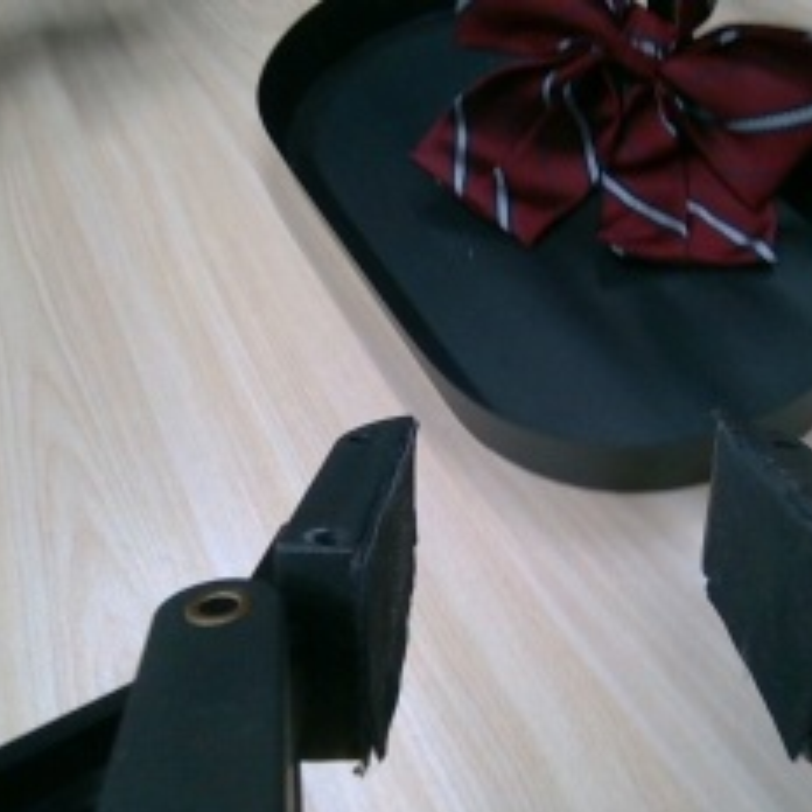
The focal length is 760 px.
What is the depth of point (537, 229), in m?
0.286
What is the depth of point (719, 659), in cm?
20.1
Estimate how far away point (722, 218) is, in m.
0.269
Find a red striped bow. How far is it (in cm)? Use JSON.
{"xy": [649, 117], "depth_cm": 26.4}
